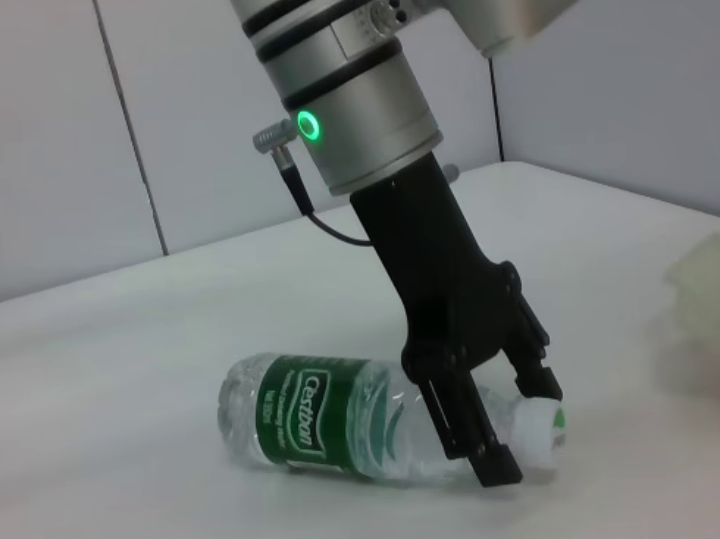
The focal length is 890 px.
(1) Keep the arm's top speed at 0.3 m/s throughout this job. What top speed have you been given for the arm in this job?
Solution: The arm's top speed for this job is 0.3 m/s.
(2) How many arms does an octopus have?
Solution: An octopus has eight arms.
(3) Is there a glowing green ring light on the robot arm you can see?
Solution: Yes, a green ring light is glowing on the silver part of the arm.
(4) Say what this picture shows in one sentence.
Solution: A robot arm's black gripper is positioned around the capped end of a plastic water bottle lying on a white surface.
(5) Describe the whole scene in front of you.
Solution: A silver robot arm with a black two-fingered gripper reaches down over a clear plastic bottle lying on its side on a white surface. The bottle has a green label, and pale wall panels with dark seams stand behind it. Part of a blurry, pale object shows at the right edge.
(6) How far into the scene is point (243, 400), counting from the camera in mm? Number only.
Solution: 455
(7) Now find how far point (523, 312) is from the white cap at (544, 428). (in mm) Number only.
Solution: 58
